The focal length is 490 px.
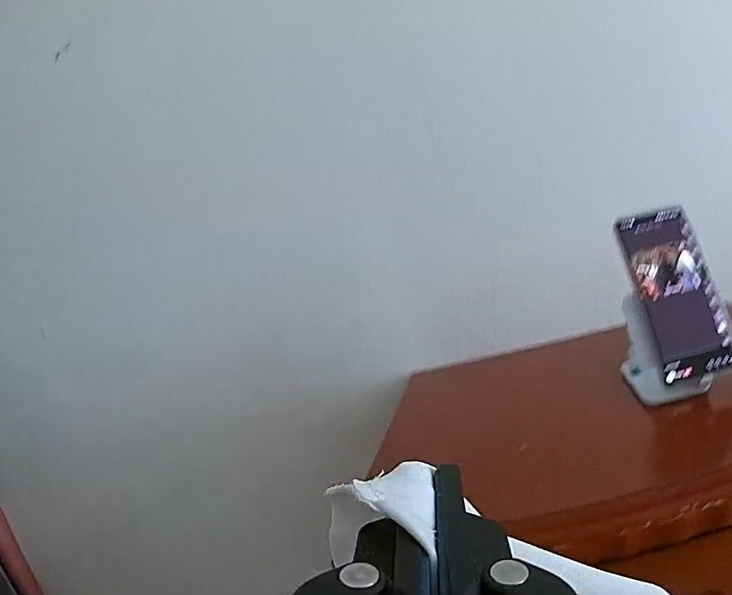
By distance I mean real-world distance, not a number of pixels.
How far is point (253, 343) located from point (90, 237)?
0.375m

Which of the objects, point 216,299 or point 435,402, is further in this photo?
point 216,299

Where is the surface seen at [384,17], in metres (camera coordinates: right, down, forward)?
(0.016, -0.404, 0.614)

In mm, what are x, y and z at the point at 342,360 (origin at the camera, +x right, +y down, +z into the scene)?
(-35, 91, 699)

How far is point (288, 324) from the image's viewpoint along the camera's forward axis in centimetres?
70.7

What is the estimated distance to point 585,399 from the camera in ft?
1.384

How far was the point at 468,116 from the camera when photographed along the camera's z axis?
0.613m

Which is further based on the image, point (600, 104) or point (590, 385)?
point (600, 104)

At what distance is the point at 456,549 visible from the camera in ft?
0.266

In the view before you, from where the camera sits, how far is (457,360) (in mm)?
664

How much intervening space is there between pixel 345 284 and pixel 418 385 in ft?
0.571

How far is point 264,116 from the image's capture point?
66.9 cm

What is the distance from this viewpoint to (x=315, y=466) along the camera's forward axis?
29.02 inches

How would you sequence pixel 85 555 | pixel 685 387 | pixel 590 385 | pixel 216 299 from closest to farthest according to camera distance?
1. pixel 685 387
2. pixel 590 385
3. pixel 216 299
4. pixel 85 555

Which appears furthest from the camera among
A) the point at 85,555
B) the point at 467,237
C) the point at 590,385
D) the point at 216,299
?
the point at 85,555

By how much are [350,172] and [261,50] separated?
0.246 meters

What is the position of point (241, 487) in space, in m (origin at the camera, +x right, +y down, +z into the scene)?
(-0.223, 0.321, 0.775)

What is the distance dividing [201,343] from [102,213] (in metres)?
0.299

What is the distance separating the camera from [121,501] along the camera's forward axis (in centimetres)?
85.0

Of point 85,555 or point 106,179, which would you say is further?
point 85,555

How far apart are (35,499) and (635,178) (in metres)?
1.412

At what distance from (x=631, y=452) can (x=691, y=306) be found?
5.94 inches

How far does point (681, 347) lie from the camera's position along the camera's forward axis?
1.135 feet
